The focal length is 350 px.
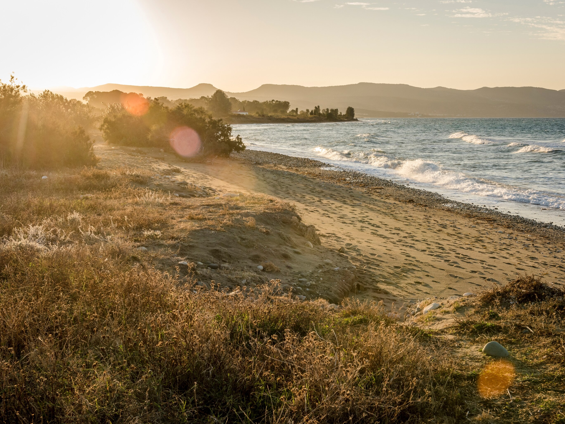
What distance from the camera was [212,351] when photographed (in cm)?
251

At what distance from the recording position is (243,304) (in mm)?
3286

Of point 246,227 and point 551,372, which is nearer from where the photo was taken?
point 551,372

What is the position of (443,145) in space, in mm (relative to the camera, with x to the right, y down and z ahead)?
(18440, -7666, 40091)

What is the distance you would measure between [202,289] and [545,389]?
3.28m

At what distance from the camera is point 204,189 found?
11.4 m

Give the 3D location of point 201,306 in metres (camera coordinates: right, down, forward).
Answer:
(-0.71, 0.83, 3.07)

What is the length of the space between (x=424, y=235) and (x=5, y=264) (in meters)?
10.1

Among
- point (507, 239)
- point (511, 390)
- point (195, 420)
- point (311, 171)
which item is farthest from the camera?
point (311, 171)

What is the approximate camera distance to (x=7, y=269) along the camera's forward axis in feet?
11.0

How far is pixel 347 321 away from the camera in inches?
150

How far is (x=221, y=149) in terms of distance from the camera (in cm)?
2166

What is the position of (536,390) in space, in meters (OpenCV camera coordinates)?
(1.97, 1.39, 2.73)

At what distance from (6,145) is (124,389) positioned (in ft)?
39.3

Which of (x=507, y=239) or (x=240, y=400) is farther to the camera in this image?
(x=507, y=239)

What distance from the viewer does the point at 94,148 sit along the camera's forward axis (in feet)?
57.9

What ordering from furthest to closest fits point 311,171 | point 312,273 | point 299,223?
point 311,171 → point 299,223 → point 312,273

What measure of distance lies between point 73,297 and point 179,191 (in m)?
7.39

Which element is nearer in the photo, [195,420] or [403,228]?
[195,420]

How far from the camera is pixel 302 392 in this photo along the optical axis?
85.6 inches

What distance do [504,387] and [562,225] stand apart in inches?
493

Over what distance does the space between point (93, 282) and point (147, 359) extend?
134 centimetres

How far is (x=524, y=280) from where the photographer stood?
469 centimetres
